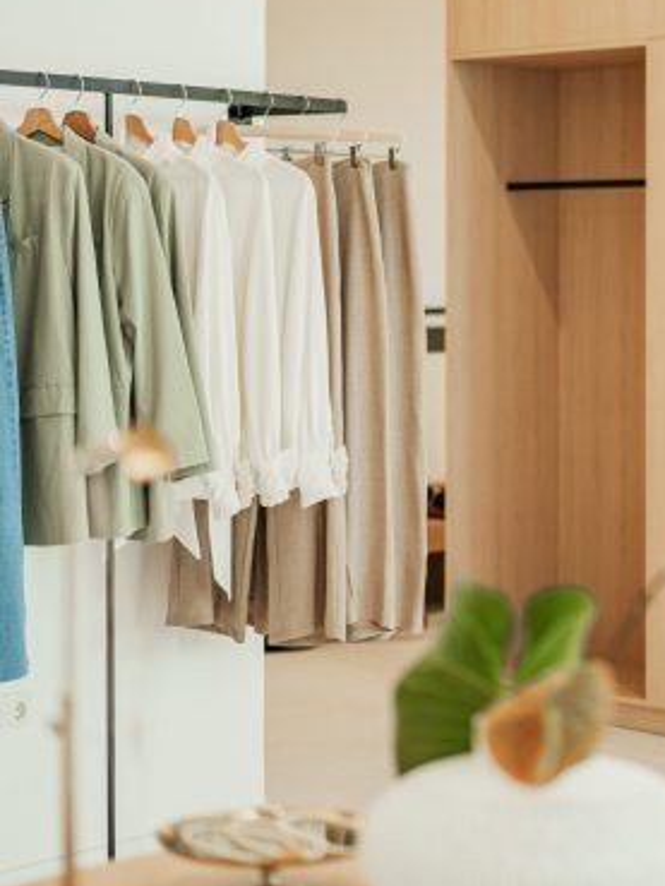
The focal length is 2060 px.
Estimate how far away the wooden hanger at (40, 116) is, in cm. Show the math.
Opposite edges: (38, 71), (49, 143)
Real size ≈ 14.8 cm
Size in the image = √((49 − 38)² + (143 − 71)²) = 73 px
Depth = focal length × real size / size in the image = 2060 × 14.8 / 73 = 417.6 cm
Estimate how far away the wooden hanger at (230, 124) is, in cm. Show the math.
Opposite edges: (232, 90), (234, 152)
Real size ≈ 13.6 cm
Size in the image = √((234 − 232)² + (152 − 90)²) = 62 px
Depth = focal length × real size / size in the image = 2060 × 13.6 / 62 = 451.9 cm
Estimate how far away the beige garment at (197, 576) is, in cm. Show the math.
Opposite edges: (241, 511), (241, 642)
Real size ≈ 29.1 cm
Size in the image = 642 − 511 = 131 px
Depth = focal length × real size / size in the image = 2060 × 29.1 / 131 = 457.6 cm
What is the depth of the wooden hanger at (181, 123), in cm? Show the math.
Opposite edges: (181, 86), (185, 148)
Real size ≈ 13.3 cm
Size in the image = √((185 − 181)² + (148 − 86)²) = 62 px
Depth = focal length × real size / size in the image = 2060 × 13.3 / 62 = 441.9 cm
